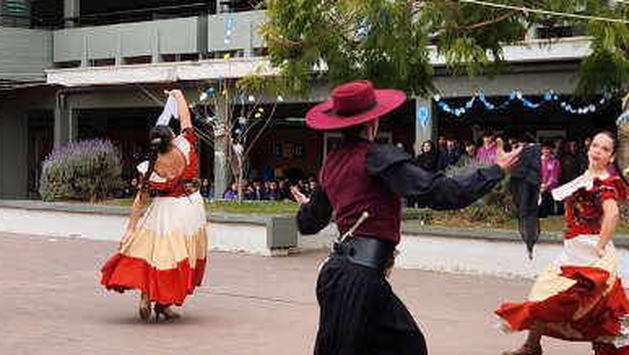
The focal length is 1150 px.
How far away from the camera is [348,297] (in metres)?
5.72

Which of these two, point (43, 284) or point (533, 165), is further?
point (43, 284)

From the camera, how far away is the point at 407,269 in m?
16.7

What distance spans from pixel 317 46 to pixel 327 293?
11.4m

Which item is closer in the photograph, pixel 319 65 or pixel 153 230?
pixel 153 230

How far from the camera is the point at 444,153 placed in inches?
870

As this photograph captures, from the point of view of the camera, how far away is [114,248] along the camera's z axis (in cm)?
1999

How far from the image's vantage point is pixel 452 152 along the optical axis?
22161 millimetres

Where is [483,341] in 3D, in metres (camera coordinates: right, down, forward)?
(1.49, 1.44, 10.15)

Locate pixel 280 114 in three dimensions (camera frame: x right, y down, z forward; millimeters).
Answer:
(-964, -1765, 32373)

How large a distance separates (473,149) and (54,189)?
862 cm

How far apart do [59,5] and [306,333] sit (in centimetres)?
3272

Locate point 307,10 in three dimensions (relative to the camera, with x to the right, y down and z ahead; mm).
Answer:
(-95, -2415, 16664)

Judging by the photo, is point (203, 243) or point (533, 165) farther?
point (203, 243)

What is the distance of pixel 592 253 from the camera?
8387 mm

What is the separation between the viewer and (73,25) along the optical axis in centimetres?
3373

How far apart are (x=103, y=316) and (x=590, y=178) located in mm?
5162

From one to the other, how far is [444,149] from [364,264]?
1685 cm

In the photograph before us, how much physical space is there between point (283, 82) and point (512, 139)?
8.93 meters

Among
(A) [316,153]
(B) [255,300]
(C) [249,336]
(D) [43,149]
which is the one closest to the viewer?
(C) [249,336]

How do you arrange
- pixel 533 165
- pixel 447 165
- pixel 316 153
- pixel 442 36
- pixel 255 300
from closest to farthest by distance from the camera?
pixel 533 165, pixel 255 300, pixel 442 36, pixel 447 165, pixel 316 153

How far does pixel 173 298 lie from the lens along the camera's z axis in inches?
421

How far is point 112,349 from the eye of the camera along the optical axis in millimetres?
9344
